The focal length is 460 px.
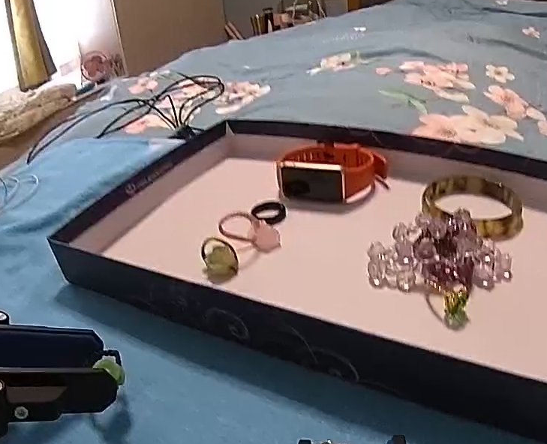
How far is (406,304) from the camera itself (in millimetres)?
203

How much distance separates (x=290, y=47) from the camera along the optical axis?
120.9cm

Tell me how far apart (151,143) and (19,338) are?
32.3 centimetres

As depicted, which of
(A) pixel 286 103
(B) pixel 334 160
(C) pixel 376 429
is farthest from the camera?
(A) pixel 286 103

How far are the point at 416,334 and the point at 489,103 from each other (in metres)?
0.540

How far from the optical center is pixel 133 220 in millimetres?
313

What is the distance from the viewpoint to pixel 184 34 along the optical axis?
266.6cm

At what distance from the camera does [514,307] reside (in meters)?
0.190

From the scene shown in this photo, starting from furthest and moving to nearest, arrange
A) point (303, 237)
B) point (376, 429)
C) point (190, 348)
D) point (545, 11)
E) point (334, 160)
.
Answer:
point (545, 11)
point (334, 160)
point (303, 237)
point (190, 348)
point (376, 429)

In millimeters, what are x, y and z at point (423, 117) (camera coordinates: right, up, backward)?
(178, 136, -544)

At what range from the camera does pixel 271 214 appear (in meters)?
0.289

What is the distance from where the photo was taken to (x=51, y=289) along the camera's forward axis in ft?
0.881

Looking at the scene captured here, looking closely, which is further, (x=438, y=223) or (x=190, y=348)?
(x=438, y=223)

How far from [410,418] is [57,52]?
9.334ft

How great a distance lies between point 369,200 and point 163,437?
0.623 ft

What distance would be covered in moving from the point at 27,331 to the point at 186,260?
11.0cm

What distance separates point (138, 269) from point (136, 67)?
2.548 metres

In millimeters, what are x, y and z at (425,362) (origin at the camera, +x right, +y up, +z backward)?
(50, -46, -142)

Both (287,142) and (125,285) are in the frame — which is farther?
(287,142)

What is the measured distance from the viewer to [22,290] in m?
0.275

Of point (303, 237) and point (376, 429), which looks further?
point (303, 237)

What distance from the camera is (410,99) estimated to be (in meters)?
0.587

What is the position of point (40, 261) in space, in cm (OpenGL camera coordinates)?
(-16.8, -1.8, -30.2)
